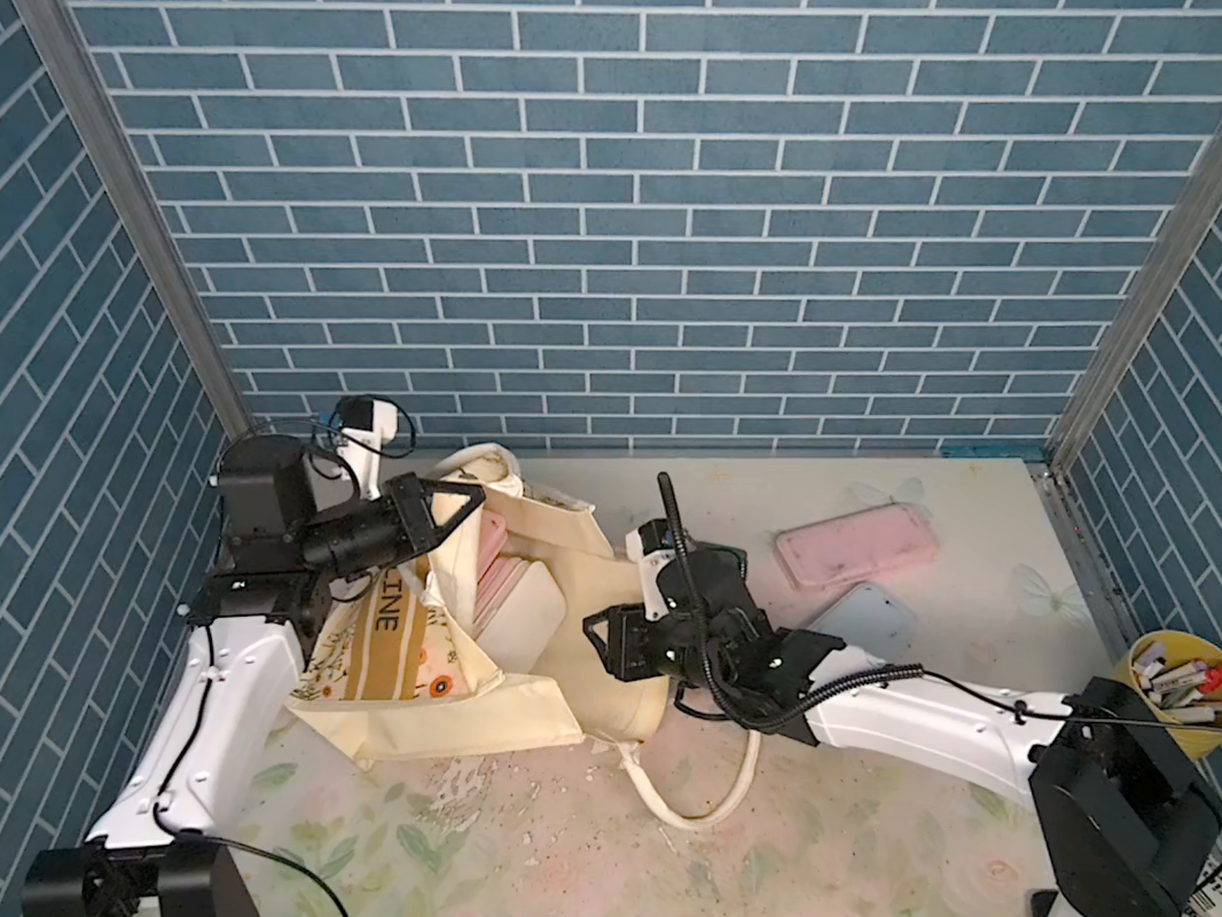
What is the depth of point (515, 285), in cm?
105.5
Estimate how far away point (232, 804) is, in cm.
48.2
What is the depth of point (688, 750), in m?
0.942
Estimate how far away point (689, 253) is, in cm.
102.0
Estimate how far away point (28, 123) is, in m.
0.811
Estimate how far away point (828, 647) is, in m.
0.646
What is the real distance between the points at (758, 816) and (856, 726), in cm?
34.3
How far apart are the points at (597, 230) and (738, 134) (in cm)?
19.0
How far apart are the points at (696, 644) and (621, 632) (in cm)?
10.1
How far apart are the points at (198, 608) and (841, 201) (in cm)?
79.2
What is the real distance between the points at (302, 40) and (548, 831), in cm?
84.0
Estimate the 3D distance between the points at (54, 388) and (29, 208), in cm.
16.9
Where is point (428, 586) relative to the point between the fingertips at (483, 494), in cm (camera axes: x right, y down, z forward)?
-3.9, 8.1, -5.0
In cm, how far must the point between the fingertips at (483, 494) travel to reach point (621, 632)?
18.0
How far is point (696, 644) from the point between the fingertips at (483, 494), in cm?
24.8
